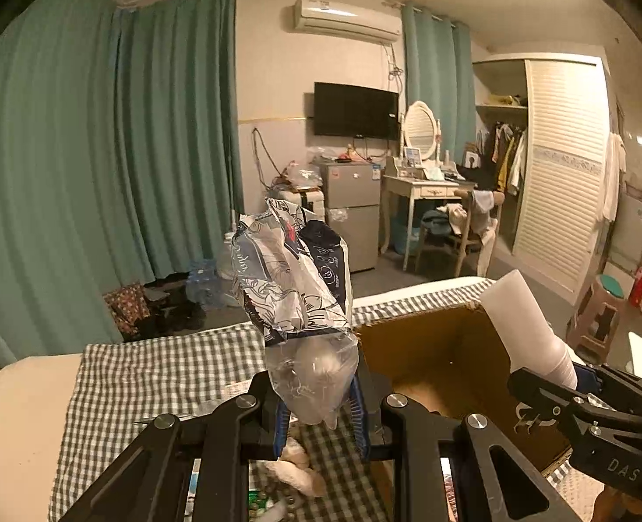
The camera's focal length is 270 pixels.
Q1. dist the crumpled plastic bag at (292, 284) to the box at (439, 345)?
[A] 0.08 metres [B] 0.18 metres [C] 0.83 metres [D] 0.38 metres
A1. [D]

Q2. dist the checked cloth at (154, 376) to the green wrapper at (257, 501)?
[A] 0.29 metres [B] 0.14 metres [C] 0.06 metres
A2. [A]

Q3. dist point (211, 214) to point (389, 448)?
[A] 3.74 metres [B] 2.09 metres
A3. [B]

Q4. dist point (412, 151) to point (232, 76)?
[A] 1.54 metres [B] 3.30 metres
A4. [A]

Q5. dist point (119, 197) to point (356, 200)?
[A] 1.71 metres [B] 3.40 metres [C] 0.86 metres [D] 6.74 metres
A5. [A]

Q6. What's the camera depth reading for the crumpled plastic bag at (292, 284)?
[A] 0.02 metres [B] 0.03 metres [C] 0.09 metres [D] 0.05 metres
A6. [C]

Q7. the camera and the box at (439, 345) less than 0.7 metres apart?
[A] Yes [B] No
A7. [A]

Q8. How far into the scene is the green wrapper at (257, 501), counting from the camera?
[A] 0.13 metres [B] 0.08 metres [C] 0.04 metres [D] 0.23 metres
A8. [D]

